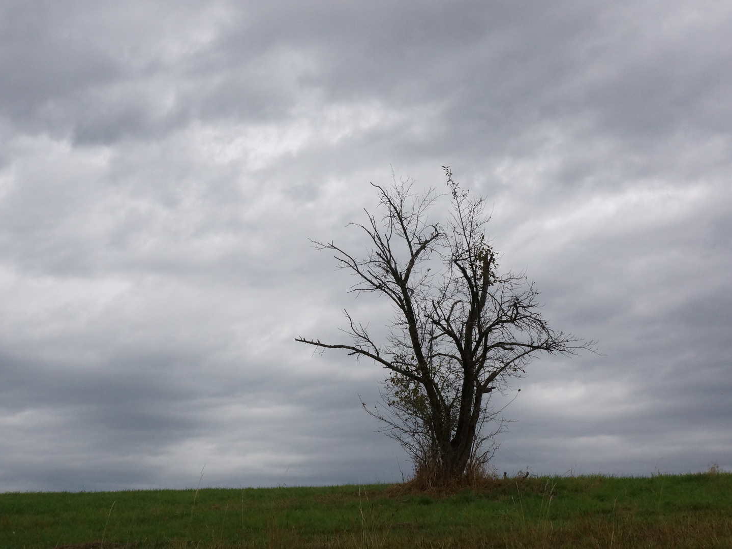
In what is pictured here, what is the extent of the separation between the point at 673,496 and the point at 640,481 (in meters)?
3.44

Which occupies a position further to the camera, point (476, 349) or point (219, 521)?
point (476, 349)

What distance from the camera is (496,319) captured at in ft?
75.9

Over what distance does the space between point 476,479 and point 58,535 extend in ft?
41.6

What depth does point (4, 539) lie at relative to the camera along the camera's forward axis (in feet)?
51.1

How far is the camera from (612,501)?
17.4 m

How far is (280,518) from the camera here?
1619 cm

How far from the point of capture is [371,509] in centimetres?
1769

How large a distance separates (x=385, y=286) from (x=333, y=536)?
39.3 ft

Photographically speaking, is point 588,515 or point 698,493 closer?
point 588,515

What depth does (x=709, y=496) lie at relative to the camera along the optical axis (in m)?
17.4

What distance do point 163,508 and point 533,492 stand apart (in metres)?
11.3

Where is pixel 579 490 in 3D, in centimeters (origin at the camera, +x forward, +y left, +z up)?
(2005, -648, -659)

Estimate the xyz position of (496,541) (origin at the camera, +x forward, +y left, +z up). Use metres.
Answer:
(10.61, -2.11, -4.31)

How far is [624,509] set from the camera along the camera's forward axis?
15.8 meters

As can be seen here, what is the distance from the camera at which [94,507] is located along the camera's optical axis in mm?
20979

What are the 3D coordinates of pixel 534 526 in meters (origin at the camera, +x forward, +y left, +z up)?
(11.94, -3.04, -4.57)

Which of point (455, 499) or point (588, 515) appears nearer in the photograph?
point (588, 515)

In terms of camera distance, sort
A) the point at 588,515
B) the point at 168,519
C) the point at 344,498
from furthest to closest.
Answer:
1. the point at 344,498
2. the point at 168,519
3. the point at 588,515

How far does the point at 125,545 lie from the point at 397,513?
262 inches

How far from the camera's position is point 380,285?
78.9ft

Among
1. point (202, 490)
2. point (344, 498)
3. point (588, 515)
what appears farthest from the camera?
point (202, 490)

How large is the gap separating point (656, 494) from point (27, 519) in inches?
695
